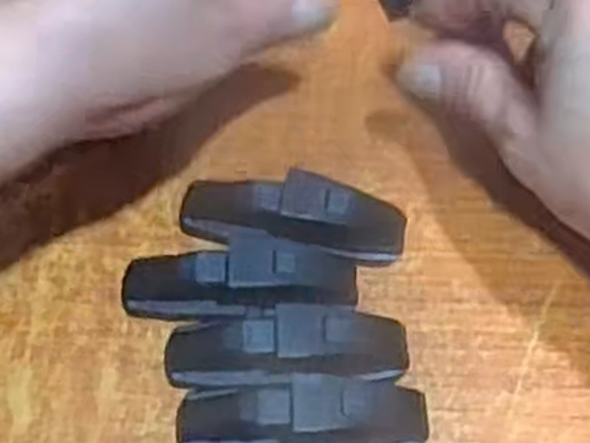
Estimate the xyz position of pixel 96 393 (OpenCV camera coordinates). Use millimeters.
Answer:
(-62, 54, 312)

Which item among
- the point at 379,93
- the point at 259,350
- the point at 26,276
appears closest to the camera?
the point at 259,350

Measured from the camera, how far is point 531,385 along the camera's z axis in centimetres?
31.8

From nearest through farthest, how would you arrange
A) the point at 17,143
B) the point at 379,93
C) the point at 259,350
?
1. the point at 17,143
2. the point at 259,350
3. the point at 379,93

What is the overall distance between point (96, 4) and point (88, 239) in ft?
0.35

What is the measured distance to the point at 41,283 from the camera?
1.082ft

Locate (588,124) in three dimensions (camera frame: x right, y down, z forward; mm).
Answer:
(79, -26, 265)

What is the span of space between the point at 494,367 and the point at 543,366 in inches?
0.63

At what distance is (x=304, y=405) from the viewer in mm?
290

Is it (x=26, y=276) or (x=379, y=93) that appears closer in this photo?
(x=26, y=276)

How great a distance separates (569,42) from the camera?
10.55 inches

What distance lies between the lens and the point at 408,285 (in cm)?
33.4

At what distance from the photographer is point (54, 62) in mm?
249

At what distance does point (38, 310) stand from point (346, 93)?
136mm

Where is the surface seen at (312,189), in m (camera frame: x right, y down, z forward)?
(0.006, -0.010, 0.322)

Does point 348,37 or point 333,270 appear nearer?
point 333,270

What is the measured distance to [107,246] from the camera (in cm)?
33.7

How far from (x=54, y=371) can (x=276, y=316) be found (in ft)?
0.24

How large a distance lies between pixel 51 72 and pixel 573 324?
187 millimetres

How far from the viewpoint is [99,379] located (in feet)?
1.03

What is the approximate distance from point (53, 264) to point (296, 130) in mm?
99

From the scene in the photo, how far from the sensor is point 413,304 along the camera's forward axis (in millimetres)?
331

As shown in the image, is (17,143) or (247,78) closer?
(17,143)
